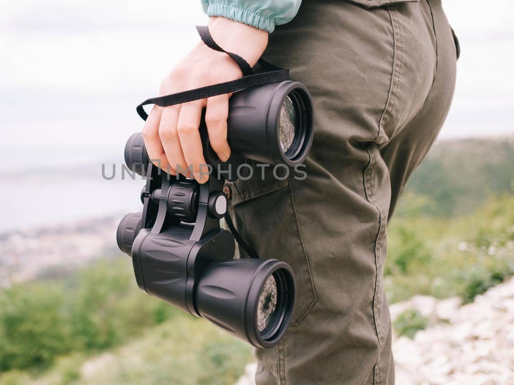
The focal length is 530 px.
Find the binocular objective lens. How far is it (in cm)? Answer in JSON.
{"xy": [267, 303], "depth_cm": 37.6}
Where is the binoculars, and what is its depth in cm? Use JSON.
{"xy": [197, 211], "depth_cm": 39.1}
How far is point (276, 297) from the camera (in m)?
0.379
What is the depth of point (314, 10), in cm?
38.6
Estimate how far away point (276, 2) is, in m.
0.345
